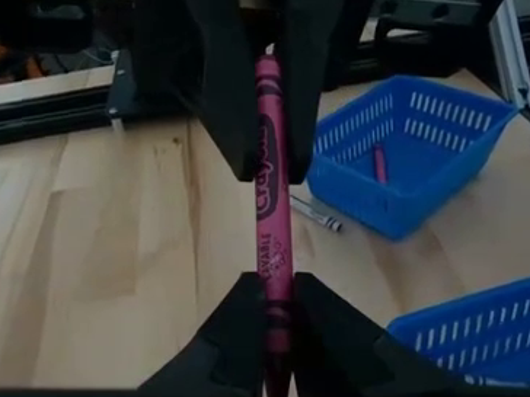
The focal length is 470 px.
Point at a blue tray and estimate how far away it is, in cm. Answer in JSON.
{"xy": [437, 124], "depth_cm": 42.3}
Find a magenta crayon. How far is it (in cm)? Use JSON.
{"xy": [271, 181], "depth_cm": 11.2}
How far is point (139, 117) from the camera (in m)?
0.55
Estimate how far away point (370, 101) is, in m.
0.42
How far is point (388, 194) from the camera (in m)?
0.32
